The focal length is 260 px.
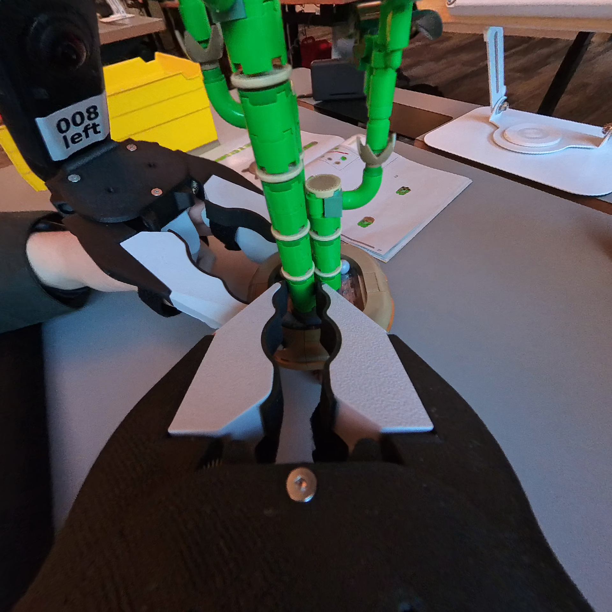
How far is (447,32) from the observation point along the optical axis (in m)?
3.522

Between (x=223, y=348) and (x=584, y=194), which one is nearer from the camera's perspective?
(x=223, y=348)

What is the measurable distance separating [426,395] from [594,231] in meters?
0.303

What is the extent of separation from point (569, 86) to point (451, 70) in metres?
1.053

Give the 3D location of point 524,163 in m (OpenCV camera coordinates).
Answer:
(0.263, -0.171, 0.309)

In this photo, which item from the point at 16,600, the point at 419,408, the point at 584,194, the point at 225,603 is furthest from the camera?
the point at 584,194

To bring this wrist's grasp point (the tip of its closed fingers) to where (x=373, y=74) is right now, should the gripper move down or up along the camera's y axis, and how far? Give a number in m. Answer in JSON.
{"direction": "up", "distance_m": 0.059}

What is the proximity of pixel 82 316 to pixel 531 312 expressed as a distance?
393 millimetres

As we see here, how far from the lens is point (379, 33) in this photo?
0.071 m

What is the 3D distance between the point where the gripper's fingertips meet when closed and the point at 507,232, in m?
0.228

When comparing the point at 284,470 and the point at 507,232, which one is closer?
the point at 284,470

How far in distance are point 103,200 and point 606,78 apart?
3727 millimetres

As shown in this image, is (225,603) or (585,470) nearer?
(225,603)

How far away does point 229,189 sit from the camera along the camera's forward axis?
173 mm

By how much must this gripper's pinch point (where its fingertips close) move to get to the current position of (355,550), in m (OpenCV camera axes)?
(0.010, 0.053, -0.111)

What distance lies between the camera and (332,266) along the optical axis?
0.134 meters

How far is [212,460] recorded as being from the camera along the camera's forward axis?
6.1cm

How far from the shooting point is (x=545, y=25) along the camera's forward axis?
22.6cm

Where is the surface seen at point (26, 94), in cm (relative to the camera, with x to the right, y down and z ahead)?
(-11.5, -8.8, 10.6)

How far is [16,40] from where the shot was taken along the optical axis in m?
0.091

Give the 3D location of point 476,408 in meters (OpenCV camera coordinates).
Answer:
(0.109, 0.065, 0.164)

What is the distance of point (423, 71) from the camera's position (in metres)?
2.709

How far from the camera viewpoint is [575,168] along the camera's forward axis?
292 mm

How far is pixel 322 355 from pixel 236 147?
0.439 metres

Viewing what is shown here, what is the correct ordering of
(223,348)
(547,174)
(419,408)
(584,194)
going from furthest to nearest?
1. (547,174)
2. (584,194)
3. (223,348)
4. (419,408)

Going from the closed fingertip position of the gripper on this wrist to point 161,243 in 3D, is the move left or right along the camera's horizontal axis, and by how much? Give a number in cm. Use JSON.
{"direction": "left", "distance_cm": 7.9}

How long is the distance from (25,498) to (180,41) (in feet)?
18.152
